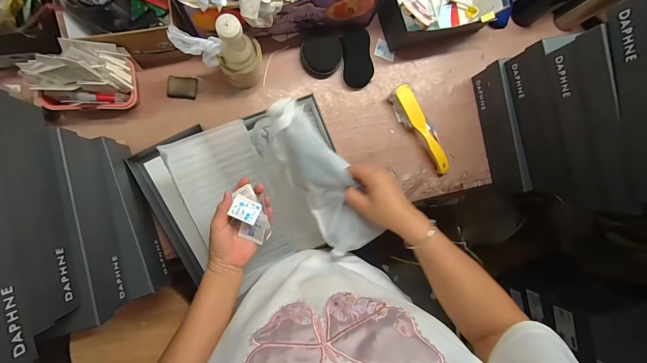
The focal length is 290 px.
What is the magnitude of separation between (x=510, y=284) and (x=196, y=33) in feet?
4.658

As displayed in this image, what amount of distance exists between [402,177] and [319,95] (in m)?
0.277

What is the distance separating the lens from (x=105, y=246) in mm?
476

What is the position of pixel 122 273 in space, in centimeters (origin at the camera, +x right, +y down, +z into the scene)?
(-34.8, 16.1, 49.7)

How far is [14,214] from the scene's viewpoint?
12.90 inches

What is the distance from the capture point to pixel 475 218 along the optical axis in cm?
114.3

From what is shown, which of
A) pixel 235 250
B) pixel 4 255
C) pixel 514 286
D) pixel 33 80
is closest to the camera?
pixel 4 255

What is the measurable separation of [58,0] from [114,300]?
1.743ft

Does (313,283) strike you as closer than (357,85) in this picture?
Yes

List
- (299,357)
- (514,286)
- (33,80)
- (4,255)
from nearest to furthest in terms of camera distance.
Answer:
(299,357) → (4,255) → (33,80) → (514,286)

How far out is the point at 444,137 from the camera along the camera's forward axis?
0.699 m

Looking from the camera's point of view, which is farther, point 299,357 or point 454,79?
point 454,79

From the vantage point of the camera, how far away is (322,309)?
0.324m

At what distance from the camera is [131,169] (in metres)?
0.573

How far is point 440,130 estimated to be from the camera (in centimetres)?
70.0

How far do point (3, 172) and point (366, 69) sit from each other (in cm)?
61.9

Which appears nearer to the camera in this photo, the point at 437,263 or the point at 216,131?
the point at 437,263

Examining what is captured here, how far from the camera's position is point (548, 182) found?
581 mm

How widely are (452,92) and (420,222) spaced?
1.471 ft

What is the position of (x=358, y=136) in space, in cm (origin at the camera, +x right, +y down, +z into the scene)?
(8.3, -10.7, 67.5)

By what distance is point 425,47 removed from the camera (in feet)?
2.277

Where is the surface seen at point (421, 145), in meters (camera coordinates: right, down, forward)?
(0.238, -0.088, 0.695)

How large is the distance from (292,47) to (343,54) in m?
0.120
